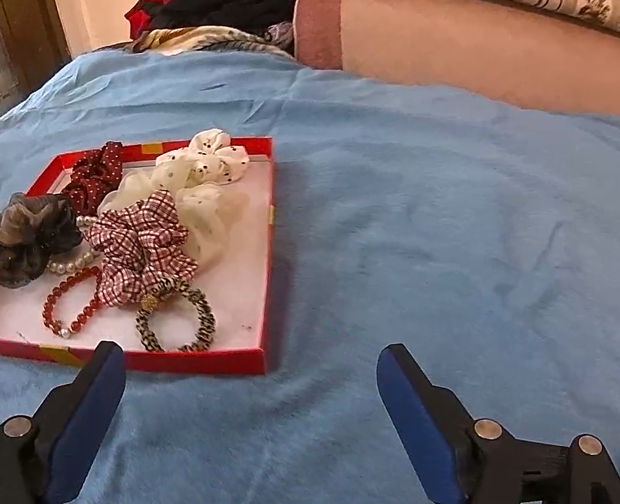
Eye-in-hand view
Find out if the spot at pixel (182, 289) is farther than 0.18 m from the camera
yes
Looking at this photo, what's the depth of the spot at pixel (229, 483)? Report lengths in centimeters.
18.7 cm
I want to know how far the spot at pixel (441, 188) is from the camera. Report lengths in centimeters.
38.2 cm
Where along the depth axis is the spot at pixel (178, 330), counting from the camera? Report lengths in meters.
0.257 m
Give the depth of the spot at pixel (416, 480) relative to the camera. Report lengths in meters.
0.188 m
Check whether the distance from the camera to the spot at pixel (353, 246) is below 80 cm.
yes
